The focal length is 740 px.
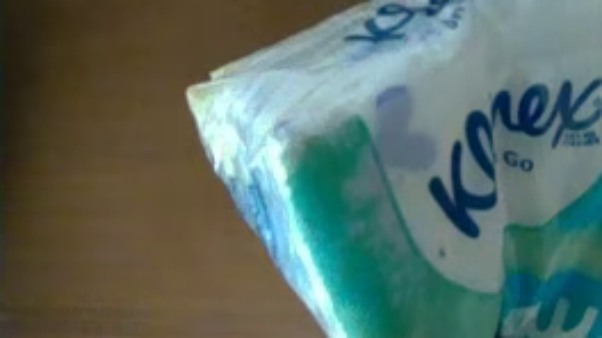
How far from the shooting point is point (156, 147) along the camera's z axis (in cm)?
30.3

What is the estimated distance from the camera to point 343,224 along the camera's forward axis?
7.0 cm

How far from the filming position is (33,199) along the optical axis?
1.203 feet

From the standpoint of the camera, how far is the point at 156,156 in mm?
303

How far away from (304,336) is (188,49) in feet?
0.377

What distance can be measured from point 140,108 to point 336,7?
0.107 meters

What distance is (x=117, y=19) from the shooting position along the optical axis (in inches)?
12.55

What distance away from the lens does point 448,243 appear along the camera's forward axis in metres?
0.074

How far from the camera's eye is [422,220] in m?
0.072

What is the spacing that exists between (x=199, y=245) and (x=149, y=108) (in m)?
0.060

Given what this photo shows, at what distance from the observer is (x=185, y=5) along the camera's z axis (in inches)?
11.36

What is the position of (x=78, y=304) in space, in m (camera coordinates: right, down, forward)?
(-0.092, 0.057, 0.343)

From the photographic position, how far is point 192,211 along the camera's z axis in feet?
0.947

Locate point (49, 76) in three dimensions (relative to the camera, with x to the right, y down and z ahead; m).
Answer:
(-0.110, -0.042, 0.355)

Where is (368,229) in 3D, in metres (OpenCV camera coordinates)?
(0.007, 0.006, 0.070)
